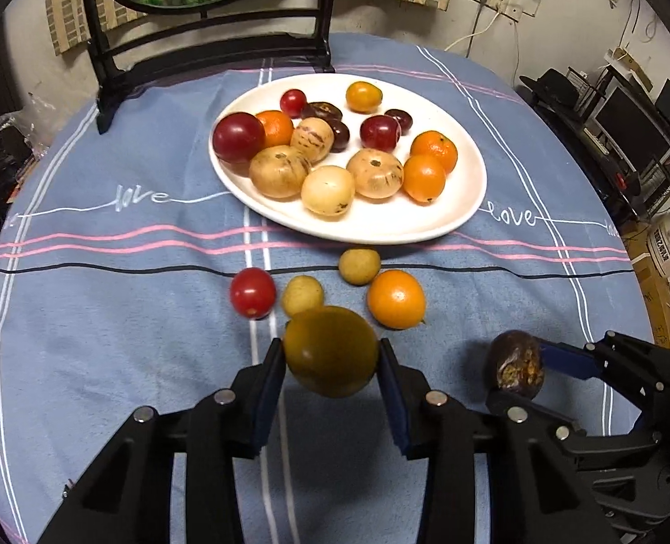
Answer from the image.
farthest of point (519, 90) and the round white ceramic plate near (461, 213): Point (519, 90).
depth at point (293, 424): 14.8 centimeters.
line length the round white ceramic plate near (461, 213) to point (198, 80): 41.0 centimeters.
